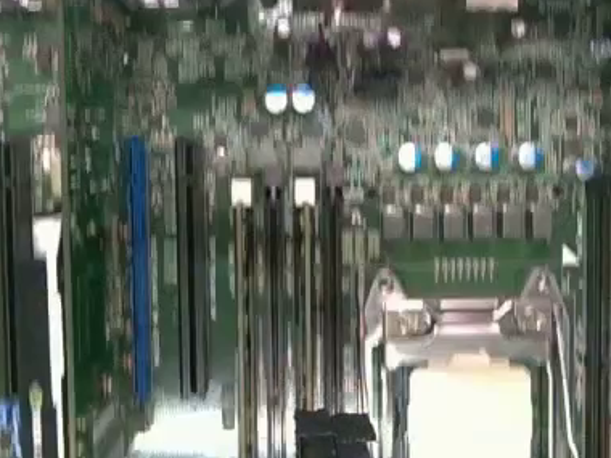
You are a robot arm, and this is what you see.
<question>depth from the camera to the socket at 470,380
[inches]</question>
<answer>8.9 in</answer>
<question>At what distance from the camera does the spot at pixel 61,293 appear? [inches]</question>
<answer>6.1 in</answer>
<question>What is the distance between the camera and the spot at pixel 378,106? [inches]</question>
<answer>8.8 in</answer>
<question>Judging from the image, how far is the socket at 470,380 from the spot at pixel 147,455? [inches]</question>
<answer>4.6 in</answer>
